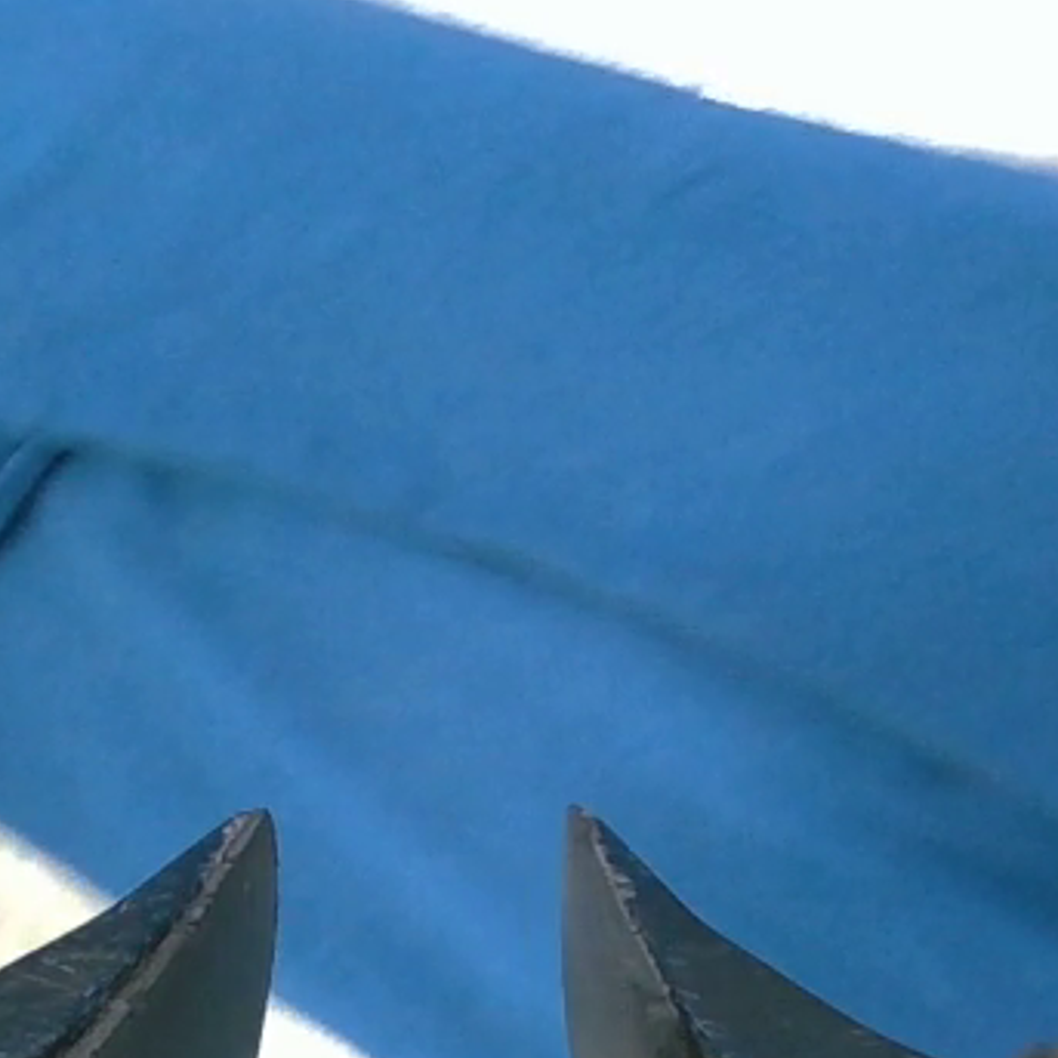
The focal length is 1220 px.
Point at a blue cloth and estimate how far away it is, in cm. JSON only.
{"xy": [189, 393], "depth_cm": 23.9}
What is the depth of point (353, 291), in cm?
22.0
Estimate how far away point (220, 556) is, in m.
0.250
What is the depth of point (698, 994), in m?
0.090
